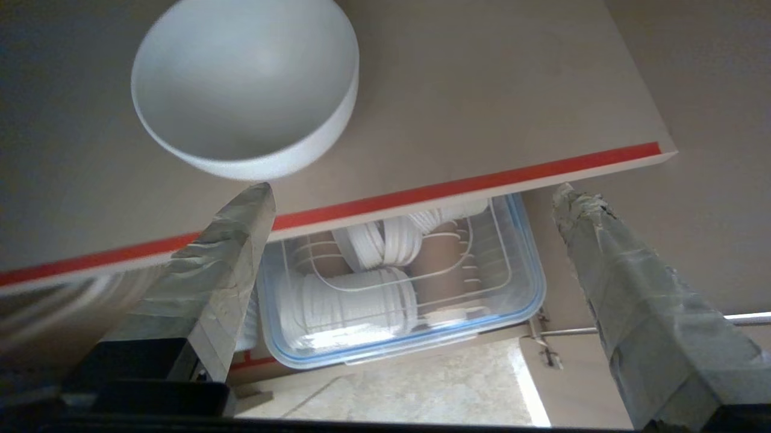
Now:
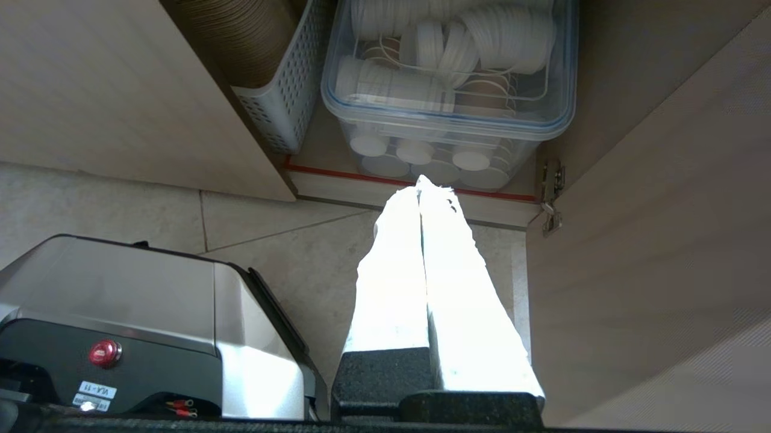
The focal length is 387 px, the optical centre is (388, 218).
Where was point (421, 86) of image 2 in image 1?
[375, 301]
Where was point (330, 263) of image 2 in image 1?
out of view
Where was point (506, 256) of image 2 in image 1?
[506, 364]
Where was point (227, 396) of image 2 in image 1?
out of view
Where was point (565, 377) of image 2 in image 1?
out of view
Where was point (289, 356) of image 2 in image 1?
out of view
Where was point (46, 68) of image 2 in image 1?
out of view
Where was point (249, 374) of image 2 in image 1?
out of view
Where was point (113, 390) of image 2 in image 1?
out of view
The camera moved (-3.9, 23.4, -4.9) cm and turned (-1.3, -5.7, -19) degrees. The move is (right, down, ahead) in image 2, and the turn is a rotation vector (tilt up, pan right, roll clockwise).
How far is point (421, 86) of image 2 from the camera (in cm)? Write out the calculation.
In image 1: (375, 301)
Lens distortion: small
Corrected for the turn = (375, 301) rotated by (1.3, 5.7, 19) degrees = (388, 289)
Shift in y = 289 - 86 = 203 px
Pixels from centre = 289 - 218 = 71 px
Depth = (focal length * move down - pixels from centre * move ahead) / shift = (387 * 23.4 - 71 * (-4.9)) / 203 = (9055.8 - (-347.9)) / 203 = 9403.7 / 203 = 46.3 cm
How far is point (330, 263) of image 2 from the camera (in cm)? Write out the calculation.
In image 1: out of view, so can't triangulate
Estimated depth ~ 69.8 cm
